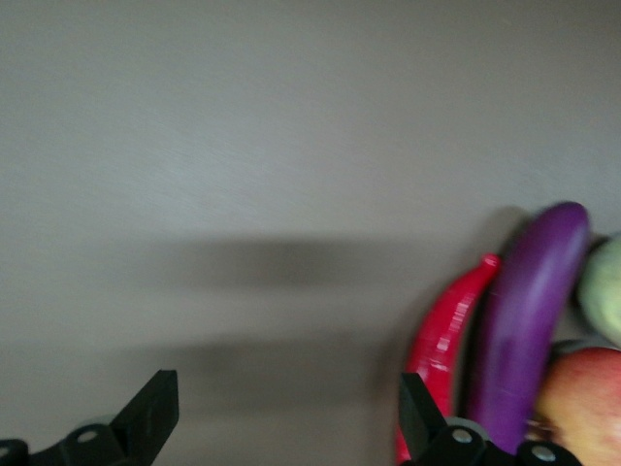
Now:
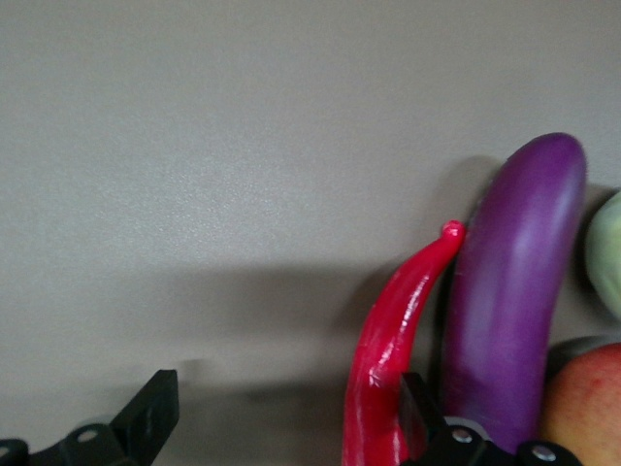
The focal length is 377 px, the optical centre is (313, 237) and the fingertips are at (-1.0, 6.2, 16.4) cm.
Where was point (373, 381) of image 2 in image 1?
[431, 363]
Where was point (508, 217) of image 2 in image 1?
[532, 260]
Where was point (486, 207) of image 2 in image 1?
[517, 250]
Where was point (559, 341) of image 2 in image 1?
[555, 341]
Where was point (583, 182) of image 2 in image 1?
[585, 238]
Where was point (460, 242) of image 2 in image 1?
[496, 270]
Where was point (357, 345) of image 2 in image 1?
[419, 337]
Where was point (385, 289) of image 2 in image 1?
[440, 300]
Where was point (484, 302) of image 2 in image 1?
[509, 316]
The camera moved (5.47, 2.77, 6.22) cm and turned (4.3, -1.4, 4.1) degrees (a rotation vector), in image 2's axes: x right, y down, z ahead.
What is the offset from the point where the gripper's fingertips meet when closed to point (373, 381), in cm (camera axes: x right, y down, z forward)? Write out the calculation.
Match in image 1: (431, 363)
Lens distortion: small
Without the rotation = (431, 363) rotated by (-4.3, 1.4, -4.1) degrees = (455, 387)
Shift in x = 455 - 373 = 82 px
Pixels from centre = 455 - 313 = 142 px
Depth = (focal length · move right - pixels from centre · move ahead) / shift = (377 · 5.47 - 142 · 6.22) / 82 = (2062.19 - 883.24) / 82 = 1178.95 / 82 = 14.4 cm
Right of the camera = (x - centre x) · depth / focal length = (373 - 313) · 14.4 / 377 = 2.3 cm
Down from the camera = (y - centre y) · depth / focal length = (381 - 237) · 14.4 / 377 = 5.5 cm
Offset = (right, down, depth) - fingertips = (2.3, 5.5, 14.4) - (-1.0, 6.2, 16.4) = (3.3, -0.7, -2.0) cm
Between the fingers? maybe
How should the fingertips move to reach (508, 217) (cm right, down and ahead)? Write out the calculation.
Match in image 1: (532, 260)
Lens distortion: small
Without the rotation = (532, 260) rotated by (-4.3, 1.4, -4.1) degrees = (548, 273)
Shift in y = 273 - 217 = 56 px
Pixels from centre = 273 - 237 = 36 px
Depth = (focal length · move down - pixels from centre · move ahead) / shift = (377 · 2.77 - 36 · 6.22) / 56 = (1044.29 - 223.92) / 56 = 820.37 / 56 = 14.6 cm
Right of the camera = (x - centre x) · depth / focal length = (508 - 313) · 14.6 / 377 = 7.6 cm
Down from the camera = (y - centre y) · depth / focal length = (217 - 237) · 14.6 / 377 = -0.8 cm
Offset = (right, down, depth) - fingertips = (7.6, -0.8, 14.6) - (-1.0, 6.2, 16.4) = (8.6, -7.0, -1.8) cm
Between the fingers? no
